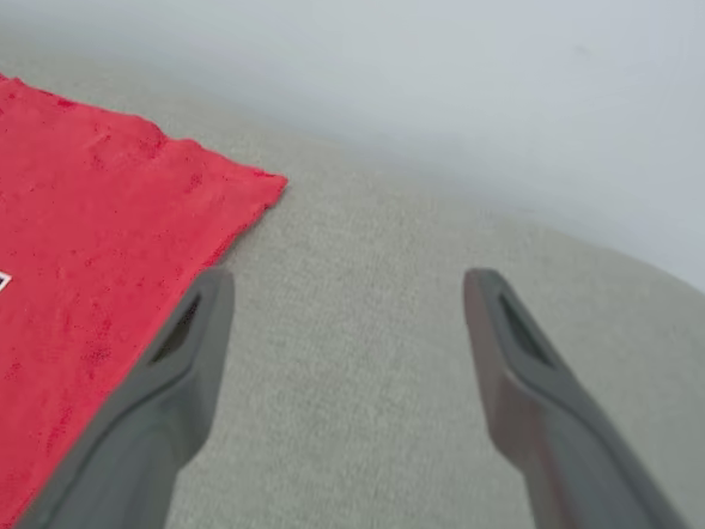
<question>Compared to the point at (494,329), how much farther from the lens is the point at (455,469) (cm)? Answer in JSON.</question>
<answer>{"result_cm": 20.6}</answer>
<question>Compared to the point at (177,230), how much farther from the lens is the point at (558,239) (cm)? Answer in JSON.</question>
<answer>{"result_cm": 9.8}</answer>
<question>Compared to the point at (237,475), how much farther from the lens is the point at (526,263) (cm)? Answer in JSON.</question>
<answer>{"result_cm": 14.4}</answer>
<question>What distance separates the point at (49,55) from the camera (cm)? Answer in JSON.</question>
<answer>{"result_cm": 44.8}</answer>
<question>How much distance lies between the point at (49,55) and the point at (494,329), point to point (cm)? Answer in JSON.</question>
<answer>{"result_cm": 47.6}</answer>
